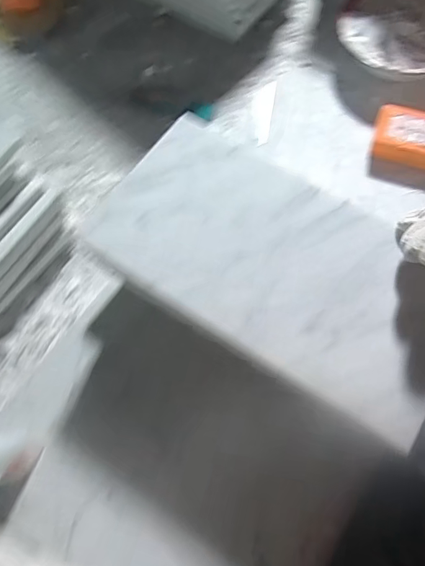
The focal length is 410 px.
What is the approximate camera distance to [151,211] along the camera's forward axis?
1.180 feet

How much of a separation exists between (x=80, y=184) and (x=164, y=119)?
13.6 cm

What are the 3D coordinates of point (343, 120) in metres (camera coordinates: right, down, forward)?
(0.169, -0.207, 0.494)

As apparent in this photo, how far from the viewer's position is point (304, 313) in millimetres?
303

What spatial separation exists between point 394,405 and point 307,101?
16.00 inches

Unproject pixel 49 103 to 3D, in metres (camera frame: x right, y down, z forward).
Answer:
(-0.214, -0.248, 0.614)

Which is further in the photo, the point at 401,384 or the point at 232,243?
the point at 232,243

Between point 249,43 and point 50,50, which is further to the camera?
point 50,50

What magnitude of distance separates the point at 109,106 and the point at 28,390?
1.246ft

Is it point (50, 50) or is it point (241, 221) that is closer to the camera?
point (241, 221)

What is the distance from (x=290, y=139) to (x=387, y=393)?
0.346m

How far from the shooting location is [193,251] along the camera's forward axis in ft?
1.107

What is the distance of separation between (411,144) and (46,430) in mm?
486

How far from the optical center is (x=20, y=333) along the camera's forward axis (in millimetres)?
488

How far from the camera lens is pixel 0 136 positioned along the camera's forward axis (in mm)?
443

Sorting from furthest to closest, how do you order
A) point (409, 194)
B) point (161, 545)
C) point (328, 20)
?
point (328, 20), point (409, 194), point (161, 545)

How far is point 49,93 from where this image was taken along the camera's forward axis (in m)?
0.622

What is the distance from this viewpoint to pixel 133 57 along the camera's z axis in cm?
61.3

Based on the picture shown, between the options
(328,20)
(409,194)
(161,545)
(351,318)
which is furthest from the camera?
(328,20)

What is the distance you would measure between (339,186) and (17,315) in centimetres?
38.9

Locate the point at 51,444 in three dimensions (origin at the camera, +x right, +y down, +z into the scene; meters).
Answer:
(-0.144, 0.152, 0.428)

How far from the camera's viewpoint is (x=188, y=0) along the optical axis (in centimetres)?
58.6

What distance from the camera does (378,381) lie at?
0.898ft
